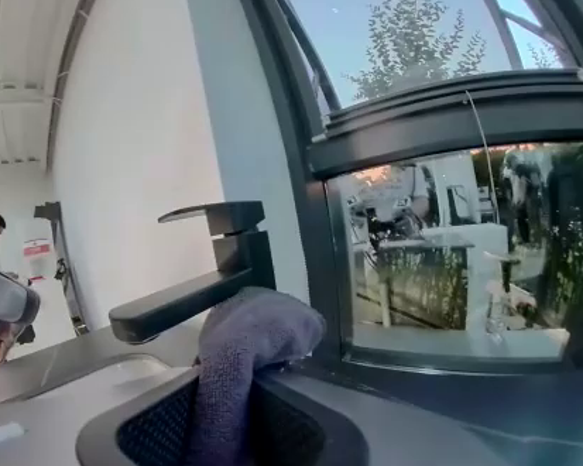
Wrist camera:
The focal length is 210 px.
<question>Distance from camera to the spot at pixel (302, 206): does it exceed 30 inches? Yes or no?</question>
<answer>No.</answer>
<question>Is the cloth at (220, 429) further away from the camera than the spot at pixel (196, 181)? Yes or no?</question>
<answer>No.</answer>
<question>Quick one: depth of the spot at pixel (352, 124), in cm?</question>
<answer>48.0 centimetres.</answer>
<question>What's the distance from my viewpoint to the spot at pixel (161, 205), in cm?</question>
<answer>40.2 centimetres.</answer>
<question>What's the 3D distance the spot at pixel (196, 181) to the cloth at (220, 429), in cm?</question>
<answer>34.4 centimetres.</answer>
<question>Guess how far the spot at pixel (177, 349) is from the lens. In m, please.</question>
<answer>0.285 metres.</answer>
